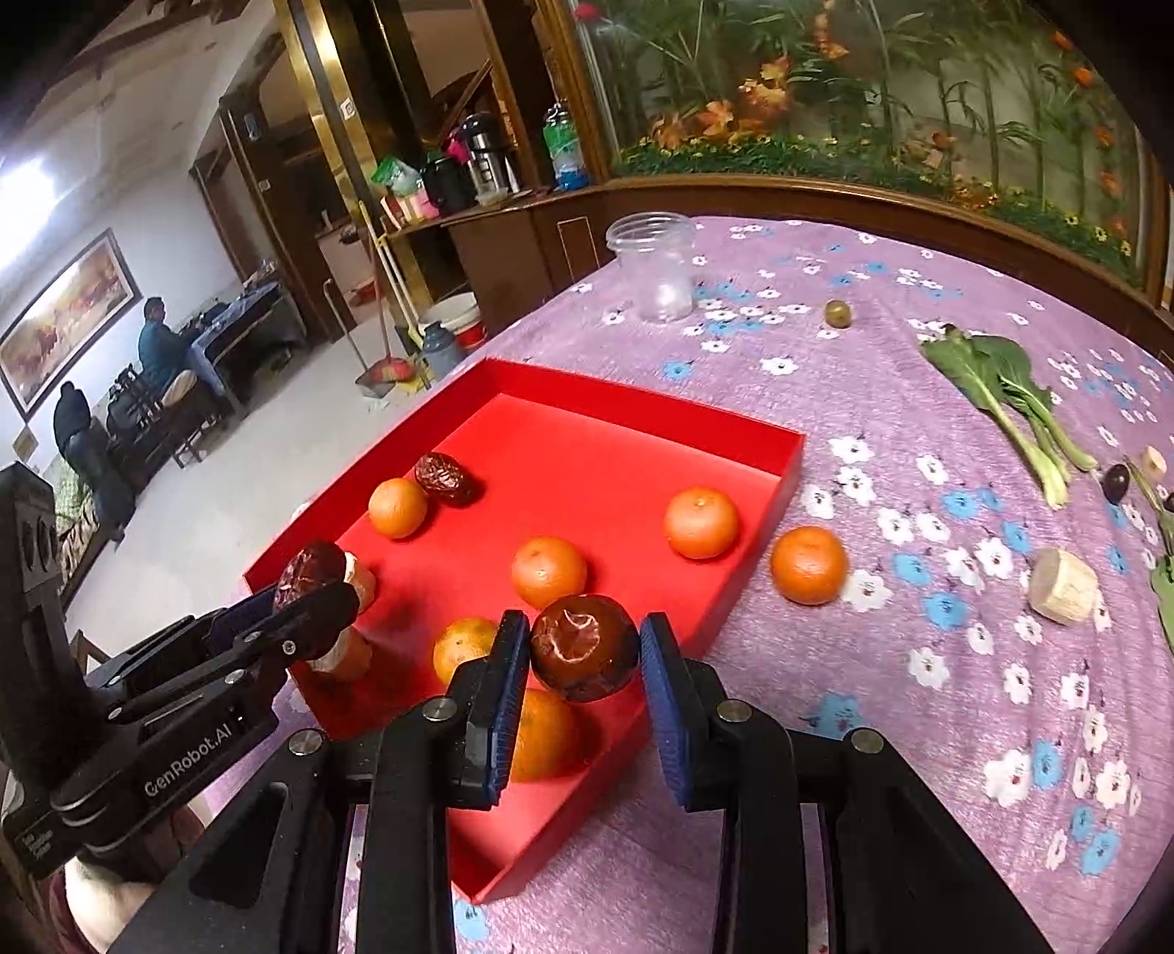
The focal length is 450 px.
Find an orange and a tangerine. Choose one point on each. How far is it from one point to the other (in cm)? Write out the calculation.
Orange: pixel (808, 561), depth: about 16.0 cm
Tangerine: pixel (548, 571), depth: about 18.5 cm
Gap across the image: about 10.3 cm
Depth gap = 18.5 - 16.0 = 2.5 cm
Total distance = sqrt(gap across the image^2 + depth gap^2) = sqrt(10.3^2 + 2.5^2) = 10.6 cm
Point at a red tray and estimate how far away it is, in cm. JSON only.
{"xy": [580, 459], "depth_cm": 26.4}
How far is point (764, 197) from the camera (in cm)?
92.7
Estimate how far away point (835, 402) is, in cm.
25.0
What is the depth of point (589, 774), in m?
0.119
